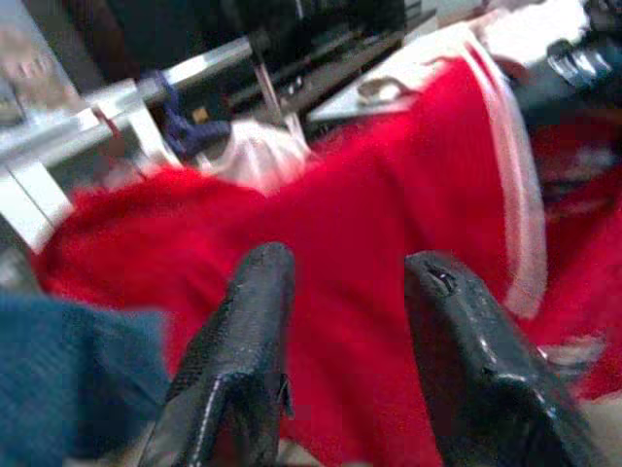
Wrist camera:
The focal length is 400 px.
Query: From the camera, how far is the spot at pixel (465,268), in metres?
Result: The spot at pixel (465,268) sits about 0.082 metres away.
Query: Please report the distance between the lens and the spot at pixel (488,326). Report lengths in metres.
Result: The spot at pixel (488,326) sits about 0.065 metres away.
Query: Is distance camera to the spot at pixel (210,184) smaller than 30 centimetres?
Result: no
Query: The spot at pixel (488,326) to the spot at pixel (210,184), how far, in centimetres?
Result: Looks like 54.1 centimetres.
